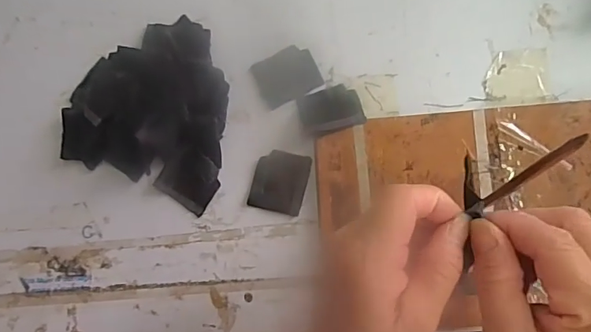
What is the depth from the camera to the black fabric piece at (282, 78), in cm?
42.2
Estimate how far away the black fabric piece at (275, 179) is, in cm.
41.1
